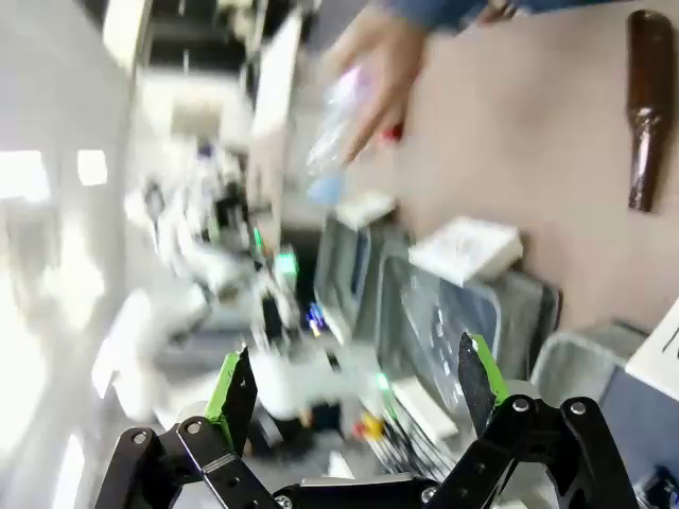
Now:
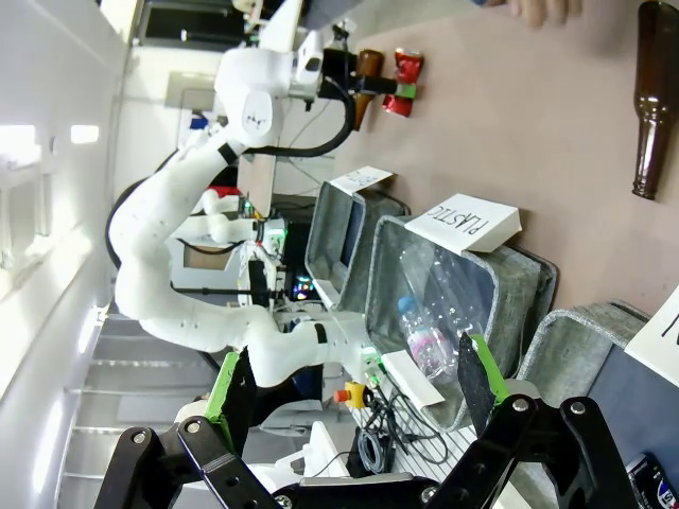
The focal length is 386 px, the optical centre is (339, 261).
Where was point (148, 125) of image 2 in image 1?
[155, 160]
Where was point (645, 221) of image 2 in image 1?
[644, 236]
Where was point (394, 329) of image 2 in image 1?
[405, 360]
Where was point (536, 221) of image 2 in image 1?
[536, 245]
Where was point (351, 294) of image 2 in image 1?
[362, 327]
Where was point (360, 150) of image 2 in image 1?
[362, 177]
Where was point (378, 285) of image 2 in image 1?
[385, 315]
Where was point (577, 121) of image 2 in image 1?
[571, 140]
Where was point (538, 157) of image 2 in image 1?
[535, 179]
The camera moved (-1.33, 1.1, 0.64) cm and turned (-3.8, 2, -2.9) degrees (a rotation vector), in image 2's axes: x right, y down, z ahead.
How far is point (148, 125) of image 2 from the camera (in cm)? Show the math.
Match in image 1: (155, 160)
Lens distortion: too large to triangulate
Depth ≈ 510.9 cm
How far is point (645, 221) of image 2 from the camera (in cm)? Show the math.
Match in image 1: (644, 236)
Lens distortion: too large to triangulate
Depth ≈ 29.5 cm
